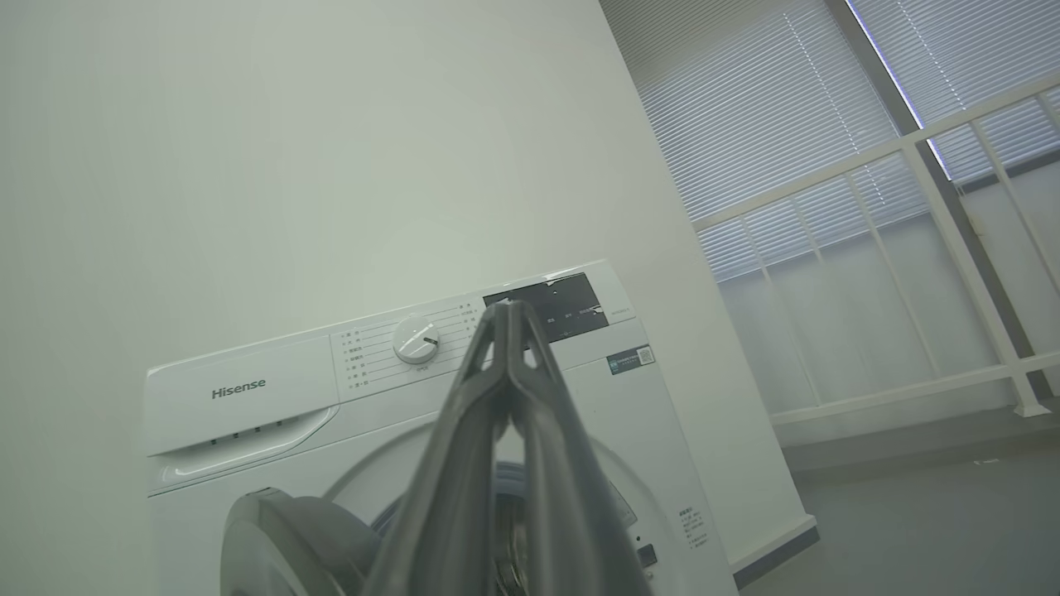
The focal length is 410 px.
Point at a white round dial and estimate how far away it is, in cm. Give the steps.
Position in the image: (417, 332)
Edge pixels: (392, 340), (439, 340)
Size in pixels = 439 - 392 = 47 px
Physical size ≈ 5.5 cm
Depth = focal length · physical size / size in pixels = 410 · 5.5 / 47 = 48.0 cm
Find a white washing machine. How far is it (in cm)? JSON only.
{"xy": [296, 412], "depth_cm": 44.4}
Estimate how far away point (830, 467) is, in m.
1.534
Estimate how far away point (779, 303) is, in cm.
172.9
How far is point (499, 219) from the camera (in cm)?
114.5
